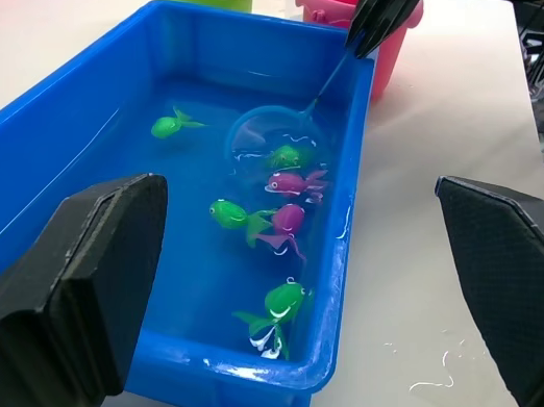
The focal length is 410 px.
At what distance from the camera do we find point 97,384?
0.07m

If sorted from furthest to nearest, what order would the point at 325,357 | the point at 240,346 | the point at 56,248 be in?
the point at 240,346
the point at 325,357
the point at 56,248

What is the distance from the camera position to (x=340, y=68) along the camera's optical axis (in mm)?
301

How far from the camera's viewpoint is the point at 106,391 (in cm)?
6.8

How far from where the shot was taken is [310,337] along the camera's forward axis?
0.14 metres

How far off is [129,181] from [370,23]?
23.7 cm

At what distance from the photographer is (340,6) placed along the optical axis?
295mm

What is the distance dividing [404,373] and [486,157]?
0.734 feet

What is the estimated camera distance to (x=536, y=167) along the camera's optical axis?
33.2cm

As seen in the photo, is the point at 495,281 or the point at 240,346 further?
the point at 240,346

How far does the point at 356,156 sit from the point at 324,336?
0.10m

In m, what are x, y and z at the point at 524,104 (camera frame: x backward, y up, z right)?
(-0.406, 0.101, 0.257)

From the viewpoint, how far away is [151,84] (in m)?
0.34

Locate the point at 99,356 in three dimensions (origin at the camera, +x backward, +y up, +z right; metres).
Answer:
(-0.064, -0.024, -0.027)

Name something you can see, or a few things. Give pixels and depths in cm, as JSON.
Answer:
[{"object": "pink bucket", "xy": [329, 2], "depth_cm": 30.2}]

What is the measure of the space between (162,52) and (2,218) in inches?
7.42

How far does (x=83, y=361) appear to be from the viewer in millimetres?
62

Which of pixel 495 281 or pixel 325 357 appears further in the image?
pixel 325 357
